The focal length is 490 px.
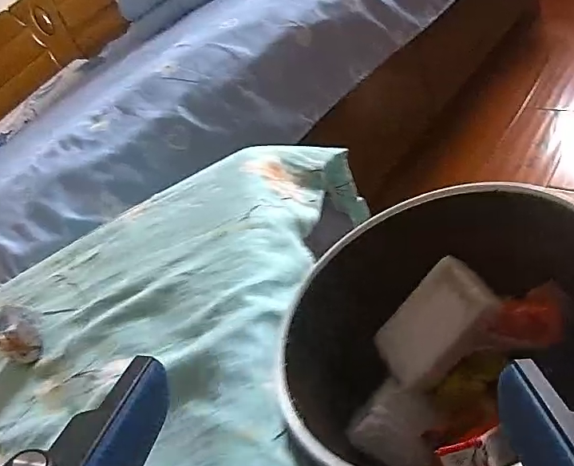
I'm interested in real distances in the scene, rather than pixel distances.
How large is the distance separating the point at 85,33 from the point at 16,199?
212.5 cm

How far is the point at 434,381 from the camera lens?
296 millimetres

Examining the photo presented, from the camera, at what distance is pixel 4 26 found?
2106 mm

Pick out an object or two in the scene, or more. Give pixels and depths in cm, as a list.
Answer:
- white foam block (439,313): 28.5 cm

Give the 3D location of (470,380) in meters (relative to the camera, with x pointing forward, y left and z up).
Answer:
(0.299, -0.120, -0.098)

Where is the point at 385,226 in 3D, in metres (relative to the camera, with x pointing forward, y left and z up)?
(0.319, -0.065, 0.004)

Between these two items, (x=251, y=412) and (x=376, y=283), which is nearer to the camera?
(x=251, y=412)

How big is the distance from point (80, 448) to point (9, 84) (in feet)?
8.654

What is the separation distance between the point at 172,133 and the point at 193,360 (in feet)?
1.678

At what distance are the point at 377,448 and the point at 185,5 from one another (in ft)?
5.721

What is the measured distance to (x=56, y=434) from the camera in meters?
0.291

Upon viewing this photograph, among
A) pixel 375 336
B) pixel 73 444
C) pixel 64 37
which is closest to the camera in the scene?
pixel 73 444

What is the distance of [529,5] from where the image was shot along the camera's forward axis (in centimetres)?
137.5

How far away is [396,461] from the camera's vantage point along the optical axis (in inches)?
10.54

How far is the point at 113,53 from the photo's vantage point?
2.030m

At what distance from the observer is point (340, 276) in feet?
1.036

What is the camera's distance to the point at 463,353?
28.4 centimetres

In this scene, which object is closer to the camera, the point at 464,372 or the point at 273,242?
the point at 464,372
